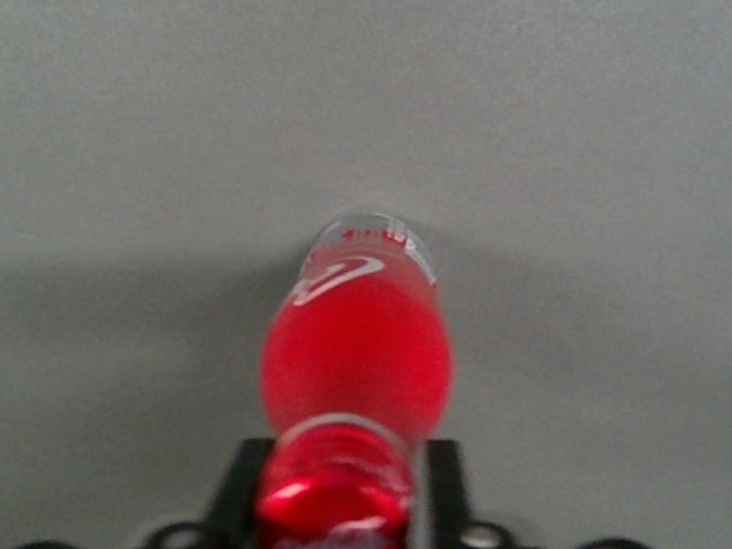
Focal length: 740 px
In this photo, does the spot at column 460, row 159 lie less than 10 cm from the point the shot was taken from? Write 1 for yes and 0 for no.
0
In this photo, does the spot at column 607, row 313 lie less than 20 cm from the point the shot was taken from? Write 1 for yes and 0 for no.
0
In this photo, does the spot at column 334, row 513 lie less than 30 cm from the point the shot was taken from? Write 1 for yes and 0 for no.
1
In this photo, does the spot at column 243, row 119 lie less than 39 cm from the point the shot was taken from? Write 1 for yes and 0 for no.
1
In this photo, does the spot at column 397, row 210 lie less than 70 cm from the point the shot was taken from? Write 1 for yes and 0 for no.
1
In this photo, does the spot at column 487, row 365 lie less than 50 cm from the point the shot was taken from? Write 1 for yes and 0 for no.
1
